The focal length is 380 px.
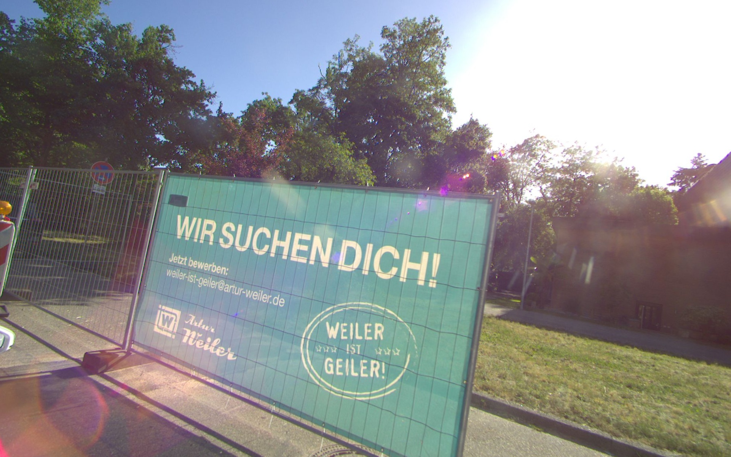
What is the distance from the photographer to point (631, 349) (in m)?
10.3

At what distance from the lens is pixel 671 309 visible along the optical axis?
17925 mm

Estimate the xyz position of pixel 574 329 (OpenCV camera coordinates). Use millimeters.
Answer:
(7138, 3000, 12948)

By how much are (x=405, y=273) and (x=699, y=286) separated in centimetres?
2134

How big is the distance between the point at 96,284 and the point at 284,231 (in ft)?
24.5

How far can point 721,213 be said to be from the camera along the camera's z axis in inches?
732

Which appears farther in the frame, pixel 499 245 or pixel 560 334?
pixel 560 334

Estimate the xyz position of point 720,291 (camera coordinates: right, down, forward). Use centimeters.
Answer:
(1612, 230, 1715)

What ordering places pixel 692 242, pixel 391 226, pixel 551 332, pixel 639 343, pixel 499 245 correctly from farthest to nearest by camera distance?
1. pixel 692 242
2. pixel 639 343
3. pixel 551 332
4. pixel 391 226
5. pixel 499 245

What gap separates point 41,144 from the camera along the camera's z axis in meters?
21.7

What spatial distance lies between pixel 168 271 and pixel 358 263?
2.15 m

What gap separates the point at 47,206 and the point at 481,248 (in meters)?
26.2

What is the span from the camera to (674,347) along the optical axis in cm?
1209

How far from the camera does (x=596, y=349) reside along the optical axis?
29.3 feet

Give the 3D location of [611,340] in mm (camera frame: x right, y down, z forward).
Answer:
(7325, 2946, 11275)

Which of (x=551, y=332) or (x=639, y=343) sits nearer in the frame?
(x=551, y=332)

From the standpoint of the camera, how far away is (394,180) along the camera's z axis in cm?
2125

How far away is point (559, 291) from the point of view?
20.3 m

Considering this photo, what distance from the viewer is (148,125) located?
19.1 metres

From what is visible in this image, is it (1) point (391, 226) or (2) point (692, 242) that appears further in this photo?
(2) point (692, 242)

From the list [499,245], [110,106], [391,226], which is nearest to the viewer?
[499,245]

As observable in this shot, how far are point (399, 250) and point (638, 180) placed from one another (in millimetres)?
48837

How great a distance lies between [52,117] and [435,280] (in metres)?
19.7
